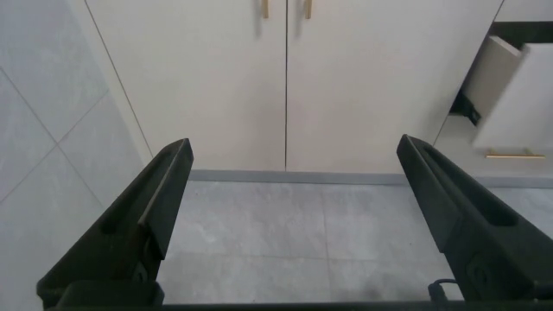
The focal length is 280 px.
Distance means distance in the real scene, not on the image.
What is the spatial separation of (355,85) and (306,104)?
0.422 feet

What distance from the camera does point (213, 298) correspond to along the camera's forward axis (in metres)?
0.727

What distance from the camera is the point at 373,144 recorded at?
807mm

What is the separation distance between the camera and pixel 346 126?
30.07 inches

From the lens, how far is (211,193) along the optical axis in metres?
1.003

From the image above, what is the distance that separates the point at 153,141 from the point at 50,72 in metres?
0.334

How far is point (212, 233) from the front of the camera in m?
0.880

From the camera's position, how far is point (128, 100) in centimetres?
74.7

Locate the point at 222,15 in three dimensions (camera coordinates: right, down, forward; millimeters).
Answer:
(-111, -298, 577)

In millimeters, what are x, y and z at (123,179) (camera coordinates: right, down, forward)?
(-437, 60, 792)

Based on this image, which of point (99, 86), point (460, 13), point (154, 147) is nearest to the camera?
point (460, 13)

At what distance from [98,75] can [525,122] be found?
1.038 m

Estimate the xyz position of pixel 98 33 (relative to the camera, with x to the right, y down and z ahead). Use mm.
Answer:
(-399, -282, 621)

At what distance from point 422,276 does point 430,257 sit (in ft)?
0.231

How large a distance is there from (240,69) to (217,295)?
58.3cm

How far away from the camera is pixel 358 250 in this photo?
0.818 metres

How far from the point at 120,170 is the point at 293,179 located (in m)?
0.556

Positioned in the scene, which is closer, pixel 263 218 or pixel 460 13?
pixel 460 13

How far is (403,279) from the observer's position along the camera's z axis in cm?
75.2

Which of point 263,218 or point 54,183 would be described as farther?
point 263,218

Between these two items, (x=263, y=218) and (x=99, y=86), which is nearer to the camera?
(x=99, y=86)

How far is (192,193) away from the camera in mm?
1001

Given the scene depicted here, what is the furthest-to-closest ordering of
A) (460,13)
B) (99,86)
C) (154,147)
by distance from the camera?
(154,147) → (99,86) → (460,13)
